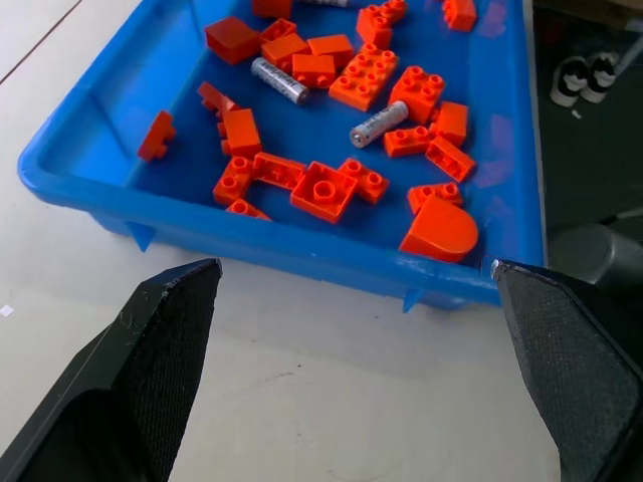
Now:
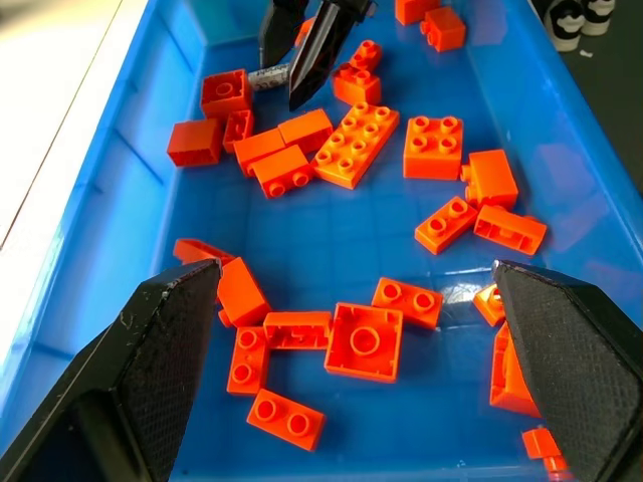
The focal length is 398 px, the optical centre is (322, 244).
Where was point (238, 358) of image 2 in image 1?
[228, 172]
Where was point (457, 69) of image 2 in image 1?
[458, 47]
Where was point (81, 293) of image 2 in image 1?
[128, 81]
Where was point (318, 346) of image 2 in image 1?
[289, 187]
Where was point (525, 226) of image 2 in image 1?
[461, 158]
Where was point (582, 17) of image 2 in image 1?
[584, 80]
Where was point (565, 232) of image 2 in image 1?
[484, 165]
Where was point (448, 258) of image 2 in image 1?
[401, 165]
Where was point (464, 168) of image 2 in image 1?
[435, 110]
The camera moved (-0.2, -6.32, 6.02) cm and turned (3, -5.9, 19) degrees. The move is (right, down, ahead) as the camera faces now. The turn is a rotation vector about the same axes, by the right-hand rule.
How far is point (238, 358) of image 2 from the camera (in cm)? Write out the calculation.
Same point in image 1: (228, 172)
Lens distortion: small
Corrected for the turn = (228, 172) rotated by (-3, 5.9, -19) degrees = (256, 221)
Shift in y = 221 - 358 = -137 px
Pixels from centre = 221 - 244 = -23 px
Depth = (focal length · move down - pixels from centre · move ahead) / shift = (398 · (-6.32) - (-23) · 6.02) / (-137) = (-2515.36 - (-138.46)) / (-137) = -2376.9 / (-137) = 17.3 cm
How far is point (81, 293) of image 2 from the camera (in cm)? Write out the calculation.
Same point in image 1: (128, 81)
Lens distortion: small
Corrected for the turn = (128, 81) rotated by (-3, 5.9, -19) degrees = (143, 172)
Shift in y = 172 - 293 = -121 px
Pixels from centre = 172 - 244 = -72 px
Depth = (focal length · move down - pixels from centre · move ahead) / shift = (398 · (-6.32) - (-72) · 6.02) / (-121) = (-2515.36 - (-433.44)) / (-121) = -2081.92 / (-121) = 17.2 cm
